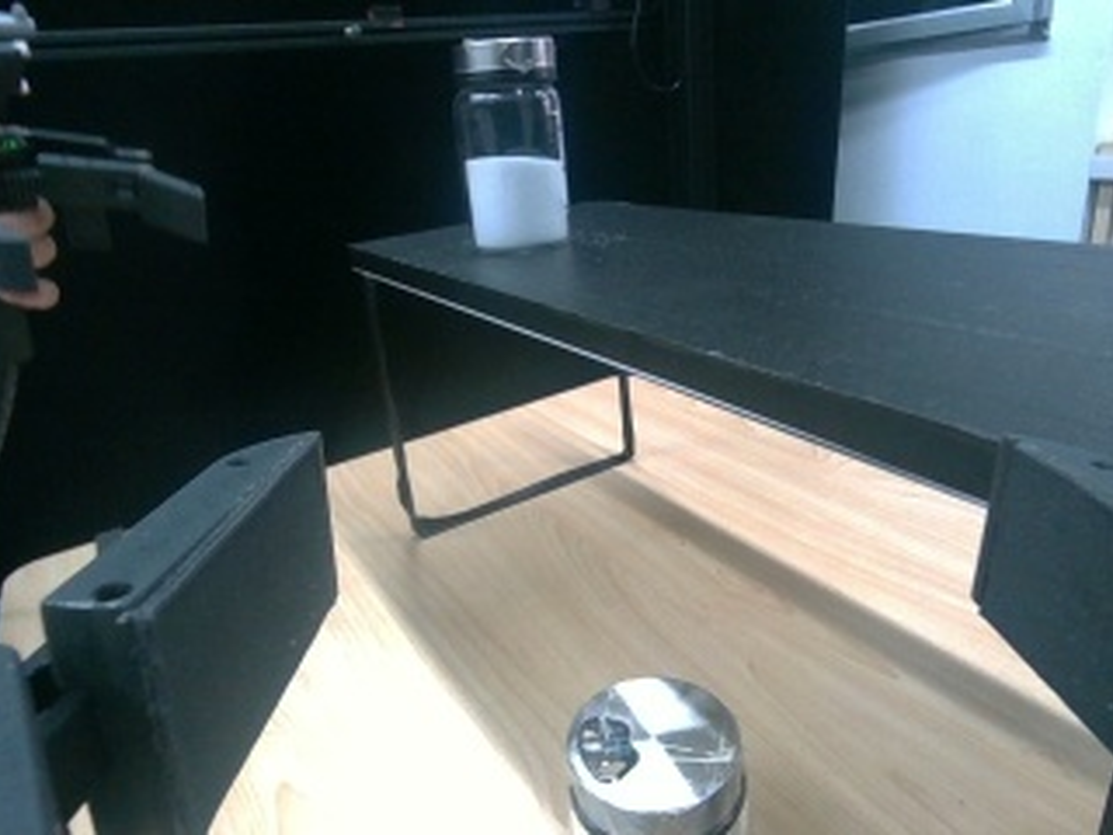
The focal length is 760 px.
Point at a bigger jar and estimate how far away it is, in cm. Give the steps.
Pixel: (513, 144)
Edges: (461, 146), (561, 138)
Size in pixels = √((561 - 461)² + (146 - 138)²) = 100 px
Physical size ≈ 6.4 cm
Depth = focal length × physical size / size in pixels = 760 × 6.4 / 100 = 48.6 cm
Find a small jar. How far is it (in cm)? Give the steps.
Pixel: (655, 749)
Edges: (568, 756), (742, 756)
Size in pixels = 742 - 568 = 174 px
Physical size ≈ 6.2 cm
Depth = focal length × physical size / size in pixels = 760 × 6.2 / 174 = 27.1 cm
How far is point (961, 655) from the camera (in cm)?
47.2
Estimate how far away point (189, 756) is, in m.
0.07
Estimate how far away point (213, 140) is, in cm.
101.1
